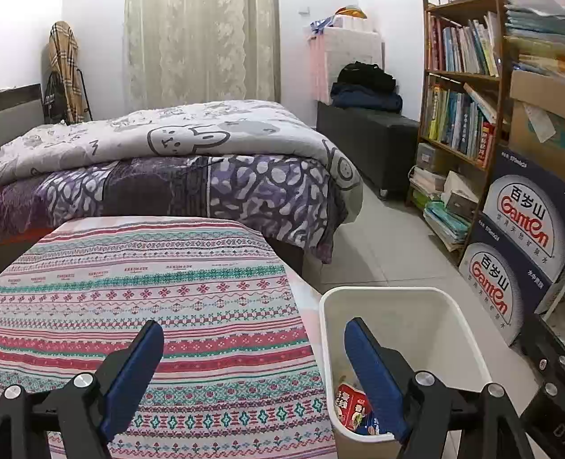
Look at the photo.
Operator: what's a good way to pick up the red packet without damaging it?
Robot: grip it gently by an edge
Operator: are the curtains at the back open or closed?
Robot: closed
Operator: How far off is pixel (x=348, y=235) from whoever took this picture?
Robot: approximately 1023 mm
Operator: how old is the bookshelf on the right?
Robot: i can't tell its age from the photo.
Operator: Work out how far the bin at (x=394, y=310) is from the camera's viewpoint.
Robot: approximately 392 mm
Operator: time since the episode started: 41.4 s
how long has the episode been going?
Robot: it's been going for 41.4 seconds.
